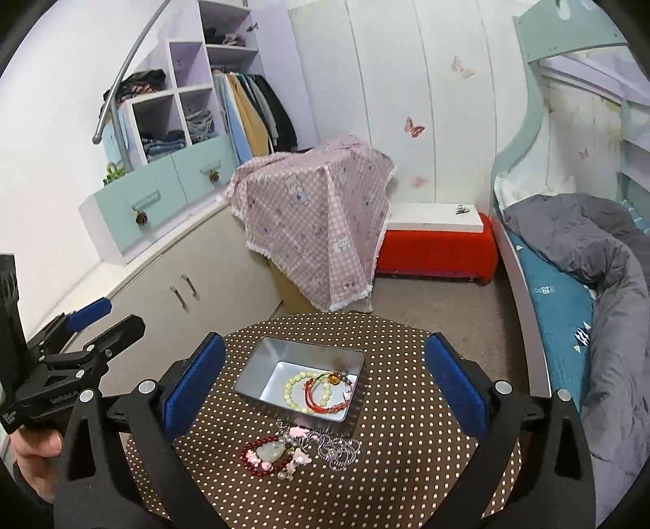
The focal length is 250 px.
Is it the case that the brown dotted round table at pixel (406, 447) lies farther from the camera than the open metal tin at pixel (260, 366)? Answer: nope
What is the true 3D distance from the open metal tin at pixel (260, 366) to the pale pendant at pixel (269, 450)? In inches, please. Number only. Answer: 4.6
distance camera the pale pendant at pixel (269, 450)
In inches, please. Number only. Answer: 9.6
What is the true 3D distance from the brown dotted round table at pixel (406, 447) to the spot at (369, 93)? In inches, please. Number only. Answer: 63.2
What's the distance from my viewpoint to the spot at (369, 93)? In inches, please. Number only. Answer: 48.5
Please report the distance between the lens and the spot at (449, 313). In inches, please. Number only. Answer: 47.8
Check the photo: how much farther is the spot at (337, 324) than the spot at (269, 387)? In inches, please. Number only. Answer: 3.3
